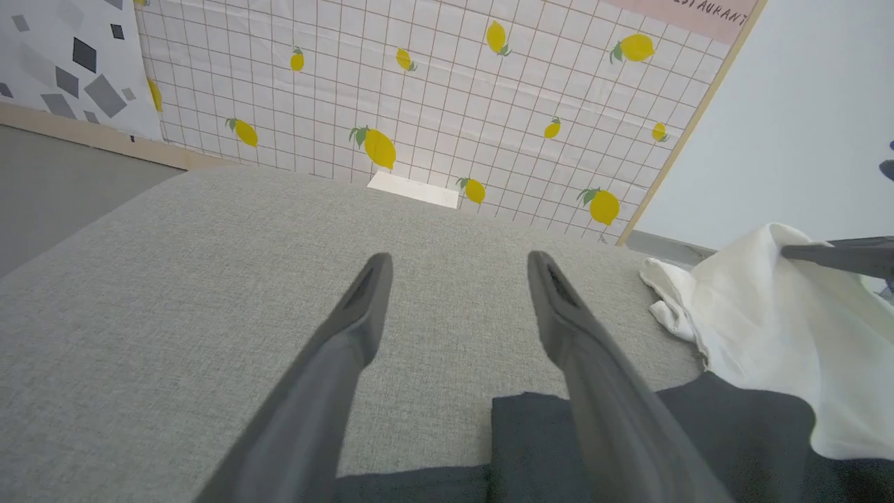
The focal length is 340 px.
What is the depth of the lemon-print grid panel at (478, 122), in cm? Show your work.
True size ≈ 132.7 cm
Opposite edges: (160, 122), (697, 122)
Size in pixels = 697 - 160 = 537 px
Depth = focal length · true size / size in pixels = 340 · 132.7 / 537 = 84.0 cm
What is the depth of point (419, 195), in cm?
85.4
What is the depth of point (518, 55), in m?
0.727
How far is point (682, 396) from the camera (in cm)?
22.3
